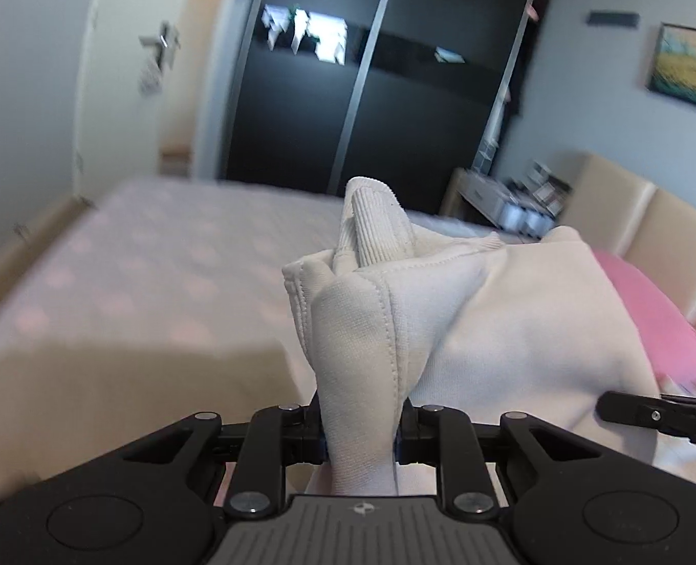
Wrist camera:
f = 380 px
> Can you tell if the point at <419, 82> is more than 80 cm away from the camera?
Yes.
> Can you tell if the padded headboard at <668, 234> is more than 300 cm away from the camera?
No.
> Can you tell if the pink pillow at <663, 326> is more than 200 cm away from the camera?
No.
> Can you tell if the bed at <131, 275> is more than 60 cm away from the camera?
Yes.
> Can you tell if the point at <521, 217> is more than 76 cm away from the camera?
Yes.
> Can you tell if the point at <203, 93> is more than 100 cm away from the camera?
Yes.
